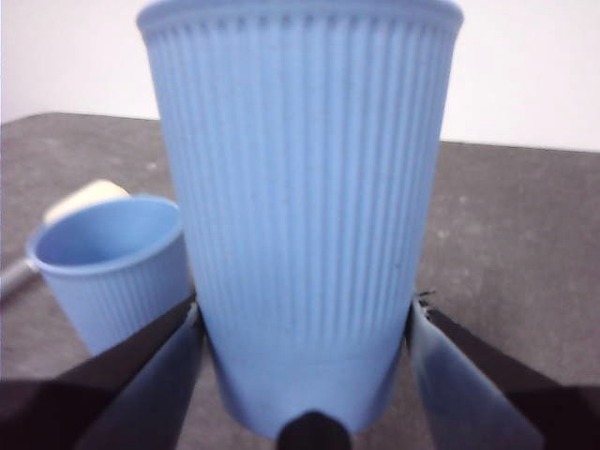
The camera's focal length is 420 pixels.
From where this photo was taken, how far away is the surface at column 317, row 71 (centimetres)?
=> 7.0
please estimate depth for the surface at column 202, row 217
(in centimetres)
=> 9.1
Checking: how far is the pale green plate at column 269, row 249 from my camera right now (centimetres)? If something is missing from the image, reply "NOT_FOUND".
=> NOT_FOUND
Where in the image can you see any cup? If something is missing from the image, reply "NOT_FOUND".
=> column 305, row 187
